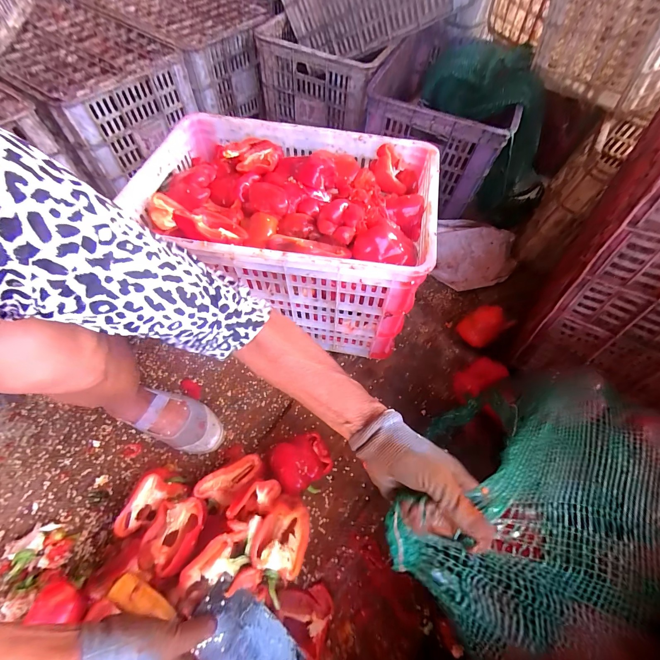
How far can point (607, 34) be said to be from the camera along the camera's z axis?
0.682m

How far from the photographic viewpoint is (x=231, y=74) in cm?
81.2

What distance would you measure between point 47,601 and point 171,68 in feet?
3.280

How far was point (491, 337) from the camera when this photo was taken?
2.188 ft

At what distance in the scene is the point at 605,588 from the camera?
274 millimetres

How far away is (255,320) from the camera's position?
31.4 cm

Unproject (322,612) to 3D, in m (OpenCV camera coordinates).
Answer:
(-0.011, 0.434, 0.461)

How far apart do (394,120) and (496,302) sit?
0.521 m

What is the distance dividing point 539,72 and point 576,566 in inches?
44.85

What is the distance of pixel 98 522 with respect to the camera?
1.695ft

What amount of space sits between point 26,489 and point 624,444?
3.007 feet

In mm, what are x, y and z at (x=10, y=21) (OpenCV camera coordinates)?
(-695, -670, 652)

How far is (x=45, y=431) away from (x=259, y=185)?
0.615m

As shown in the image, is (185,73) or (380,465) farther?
(185,73)

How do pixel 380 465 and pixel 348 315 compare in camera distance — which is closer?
pixel 380 465

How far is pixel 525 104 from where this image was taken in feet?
2.454

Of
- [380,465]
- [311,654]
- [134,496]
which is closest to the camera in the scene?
[380,465]

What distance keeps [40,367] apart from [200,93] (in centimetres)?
86.3

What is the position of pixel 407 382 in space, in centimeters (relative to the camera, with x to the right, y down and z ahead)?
(16.7, 11.3, 64.9)

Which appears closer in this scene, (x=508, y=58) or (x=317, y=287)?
(x=317, y=287)

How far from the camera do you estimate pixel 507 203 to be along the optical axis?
0.947 m

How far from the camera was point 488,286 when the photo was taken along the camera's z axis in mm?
774

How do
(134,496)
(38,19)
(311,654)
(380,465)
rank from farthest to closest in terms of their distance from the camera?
1. (38,19)
2. (134,496)
3. (311,654)
4. (380,465)
